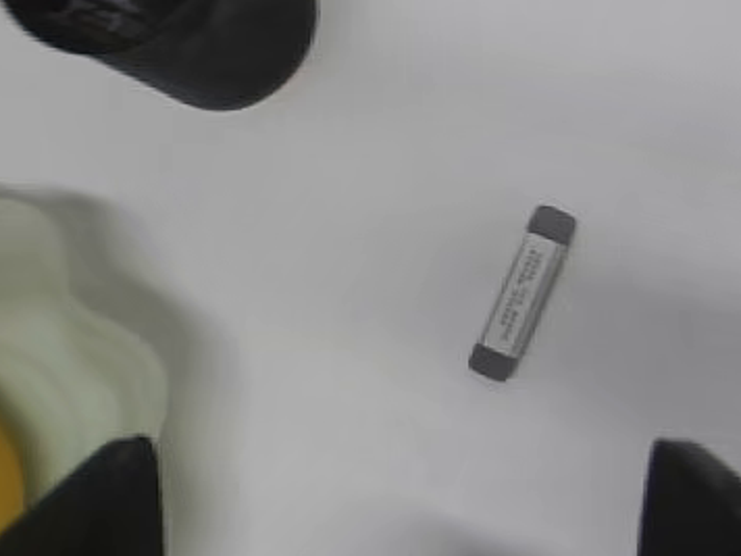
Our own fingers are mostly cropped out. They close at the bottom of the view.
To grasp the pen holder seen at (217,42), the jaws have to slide left.
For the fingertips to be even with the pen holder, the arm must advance 24.1 centimetres.
